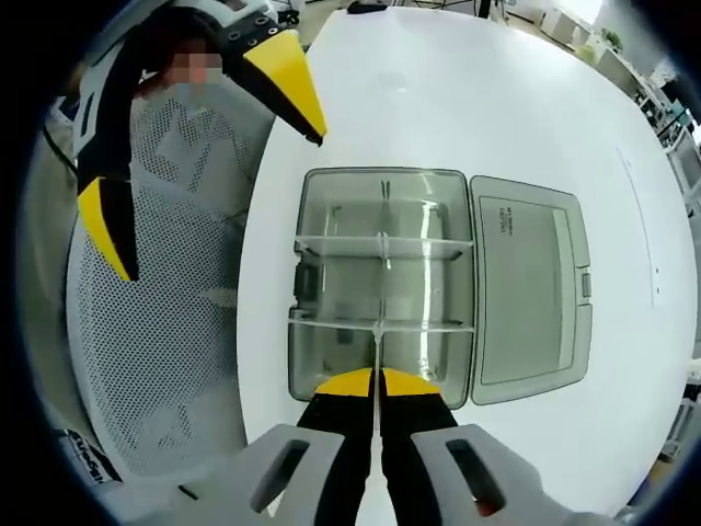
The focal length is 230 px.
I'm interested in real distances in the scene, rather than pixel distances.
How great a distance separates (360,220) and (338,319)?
83 mm

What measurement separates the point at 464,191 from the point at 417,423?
146 millimetres

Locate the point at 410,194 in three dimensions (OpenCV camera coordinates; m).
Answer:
(0.034, -0.060, 0.183)

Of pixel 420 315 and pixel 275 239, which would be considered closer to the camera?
pixel 420 315

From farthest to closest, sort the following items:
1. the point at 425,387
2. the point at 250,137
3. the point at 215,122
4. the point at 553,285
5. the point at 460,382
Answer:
the point at 250,137 > the point at 215,122 > the point at 553,285 > the point at 460,382 > the point at 425,387

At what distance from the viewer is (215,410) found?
0.176 meters

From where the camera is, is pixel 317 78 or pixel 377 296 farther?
pixel 317 78

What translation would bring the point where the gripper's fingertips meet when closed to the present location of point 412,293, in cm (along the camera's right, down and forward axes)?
(2.3, -3.5, 5.2)

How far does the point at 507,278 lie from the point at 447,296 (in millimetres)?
51

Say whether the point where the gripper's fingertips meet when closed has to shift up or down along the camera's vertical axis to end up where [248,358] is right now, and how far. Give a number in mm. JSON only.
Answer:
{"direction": "down", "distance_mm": 31}

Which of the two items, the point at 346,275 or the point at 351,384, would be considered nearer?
the point at 351,384

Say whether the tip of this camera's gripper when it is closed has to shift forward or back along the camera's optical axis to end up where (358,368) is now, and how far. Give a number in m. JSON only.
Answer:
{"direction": "forward", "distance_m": 0.044}

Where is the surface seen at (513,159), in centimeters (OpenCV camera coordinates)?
(15.5, -11.5, 19.3)

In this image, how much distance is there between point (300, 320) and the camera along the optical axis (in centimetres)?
13.4

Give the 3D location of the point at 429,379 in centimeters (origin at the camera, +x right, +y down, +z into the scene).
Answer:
(4.9, 9.0, 16.5)

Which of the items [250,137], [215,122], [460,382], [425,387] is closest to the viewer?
[425,387]

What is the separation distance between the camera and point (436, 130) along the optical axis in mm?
205

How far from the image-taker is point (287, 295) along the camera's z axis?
18.9cm

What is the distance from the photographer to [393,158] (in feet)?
0.665

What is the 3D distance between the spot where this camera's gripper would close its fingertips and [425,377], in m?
0.061

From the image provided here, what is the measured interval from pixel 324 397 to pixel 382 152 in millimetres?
207

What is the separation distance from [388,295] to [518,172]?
0.610 ft

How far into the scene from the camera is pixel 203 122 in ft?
0.554

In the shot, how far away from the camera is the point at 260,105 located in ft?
0.719

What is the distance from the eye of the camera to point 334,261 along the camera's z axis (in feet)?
0.620

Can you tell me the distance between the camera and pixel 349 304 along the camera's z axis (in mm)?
182

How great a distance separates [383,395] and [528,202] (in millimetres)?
178
